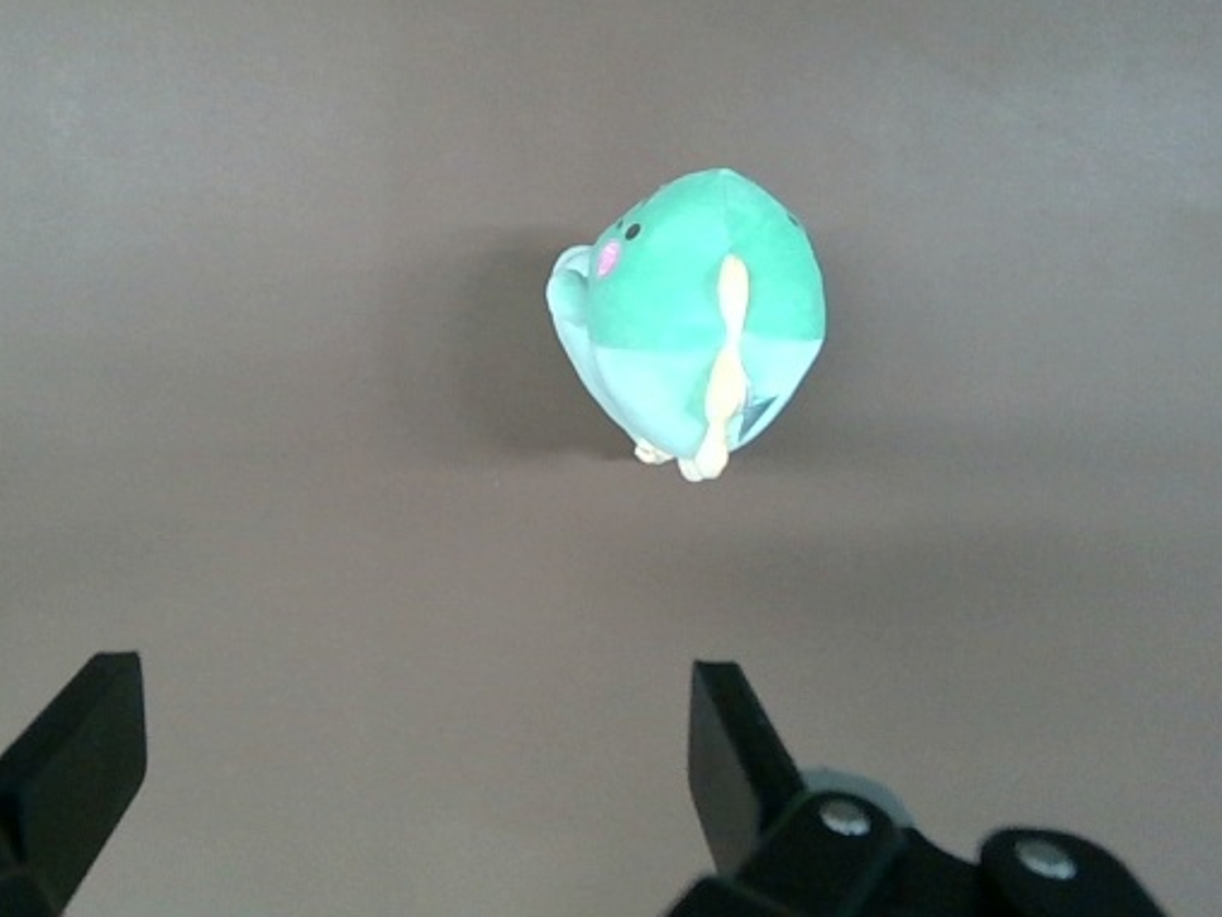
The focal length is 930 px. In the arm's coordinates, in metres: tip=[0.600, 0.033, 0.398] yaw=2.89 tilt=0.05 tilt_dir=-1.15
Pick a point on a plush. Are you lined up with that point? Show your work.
Plush: pixel (691, 316)
Where the gripper would land: (483, 391)
Gap right in the image ≈ 0.091 m
Gap up in the image ≈ 0.052 m
Image right, in the arm's axes = (cos(yaw), sin(yaw)) = (cos(2.89), sin(2.89)) = (-0.969, 0.249)
Image up, in the arm's axes = (-sin(yaw), cos(yaw)) = (-0.249, -0.969)
Move = gap right × image right + gap up × image up = 0.091 × (-0.969, 0.249) + 0.052 × (-0.249, -0.969) = (-0.101, -0.028) m
Target = tip + move = (0.600, 0.033) + (-0.101, -0.028) = (0.499, 0.005) m
Distance to move = √((-0.101)² + (-0.028)²) = 0.105 m
Lined up (within 0.02 m)? 0.105 ≥ 0.02, so no
